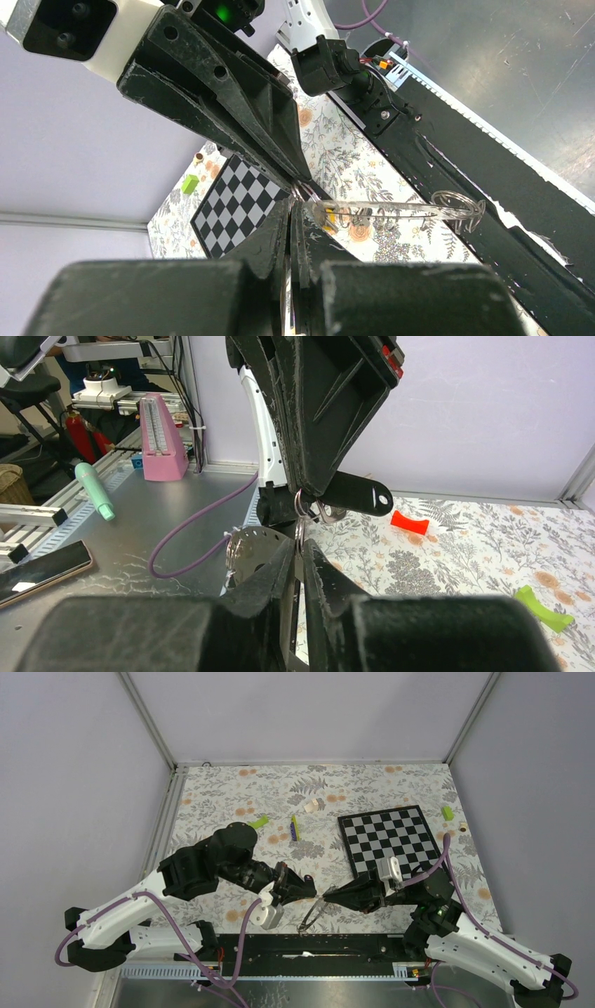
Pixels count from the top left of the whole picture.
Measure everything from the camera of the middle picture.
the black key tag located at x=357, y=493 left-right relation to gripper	right
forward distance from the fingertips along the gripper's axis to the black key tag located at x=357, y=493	3 centimeters
